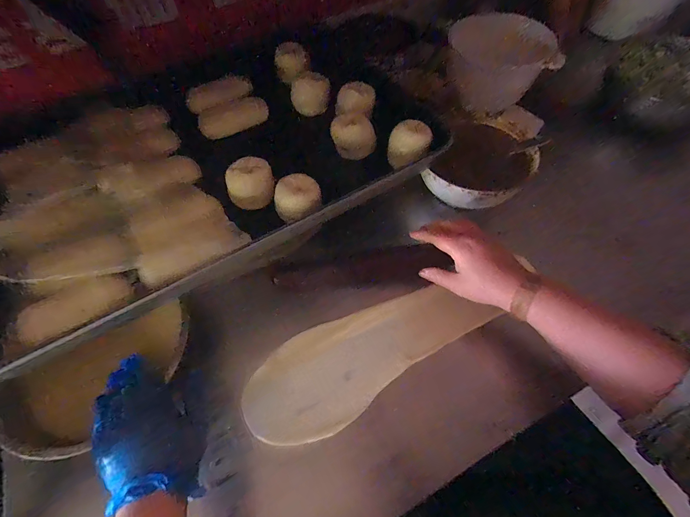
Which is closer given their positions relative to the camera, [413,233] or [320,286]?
[413,233]

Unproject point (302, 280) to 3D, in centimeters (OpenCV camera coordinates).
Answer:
(-6.2, 3.2, 47.7)

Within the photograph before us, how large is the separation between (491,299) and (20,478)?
579 millimetres

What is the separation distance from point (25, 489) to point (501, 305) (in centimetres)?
58.3

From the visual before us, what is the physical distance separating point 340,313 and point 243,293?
0.141 metres

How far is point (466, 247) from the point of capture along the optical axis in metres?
0.393

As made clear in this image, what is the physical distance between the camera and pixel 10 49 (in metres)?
0.527

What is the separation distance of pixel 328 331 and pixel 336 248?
12.1cm

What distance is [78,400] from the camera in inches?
15.45

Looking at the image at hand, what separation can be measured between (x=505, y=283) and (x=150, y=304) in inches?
15.99

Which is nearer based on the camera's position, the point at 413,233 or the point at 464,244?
the point at 464,244

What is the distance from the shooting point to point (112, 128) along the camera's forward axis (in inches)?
19.85

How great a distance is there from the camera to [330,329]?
0.476 metres

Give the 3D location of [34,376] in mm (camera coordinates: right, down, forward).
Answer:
(-348, 132, 369)

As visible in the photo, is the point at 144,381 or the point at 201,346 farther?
the point at 201,346

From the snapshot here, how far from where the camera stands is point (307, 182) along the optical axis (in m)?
0.402

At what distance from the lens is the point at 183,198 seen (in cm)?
42.3

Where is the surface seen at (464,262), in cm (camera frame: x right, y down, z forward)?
(14.3, 0.5, 39.2)

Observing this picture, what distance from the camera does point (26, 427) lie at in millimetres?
359

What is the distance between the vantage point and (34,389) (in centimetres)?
36.9

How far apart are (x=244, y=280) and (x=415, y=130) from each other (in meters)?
0.308
